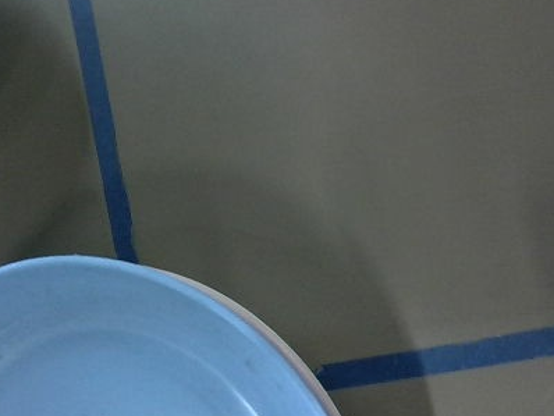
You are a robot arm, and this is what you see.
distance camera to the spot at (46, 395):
25.7 cm
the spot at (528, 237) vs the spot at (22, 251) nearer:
the spot at (528, 237)
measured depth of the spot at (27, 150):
28.0 cm
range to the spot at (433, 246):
24.3 cm
